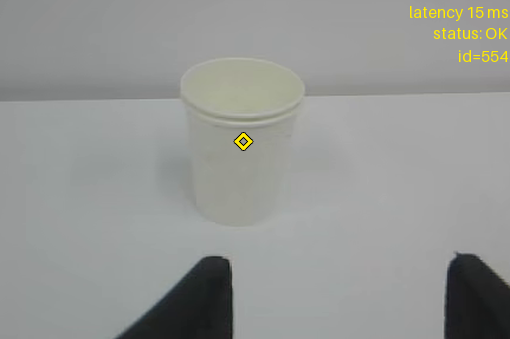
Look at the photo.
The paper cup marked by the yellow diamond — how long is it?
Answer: 4.1 in
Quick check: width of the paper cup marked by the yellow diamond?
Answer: 2.3 in
